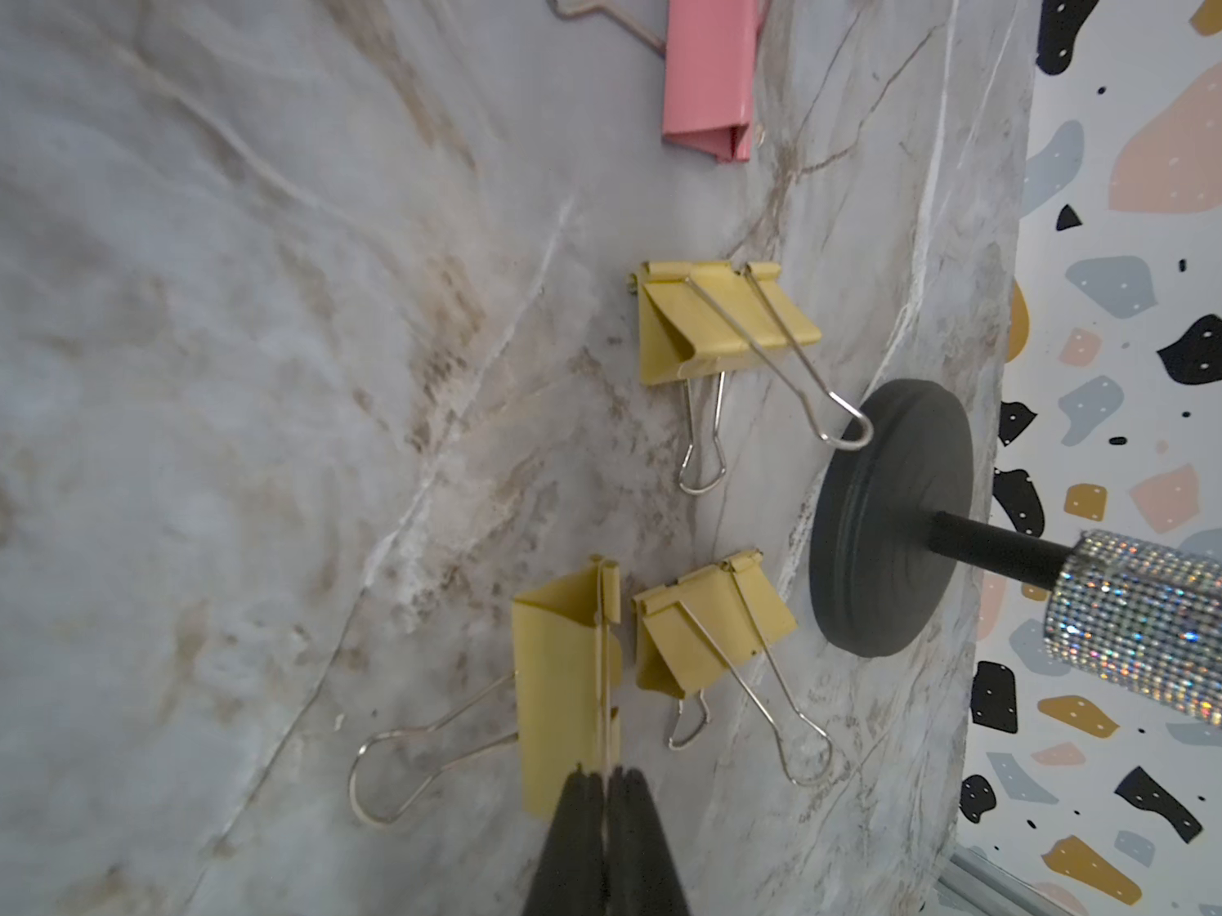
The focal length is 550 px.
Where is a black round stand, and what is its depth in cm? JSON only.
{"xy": [889, 536], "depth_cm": 20.8}
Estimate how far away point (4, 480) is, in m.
0.074
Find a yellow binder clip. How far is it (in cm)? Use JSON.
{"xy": [709, 621], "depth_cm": 15.7}
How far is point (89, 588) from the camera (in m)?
0.082
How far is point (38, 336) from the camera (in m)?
0.074
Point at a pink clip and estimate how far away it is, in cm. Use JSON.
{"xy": [709, 63], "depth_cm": 12.1}
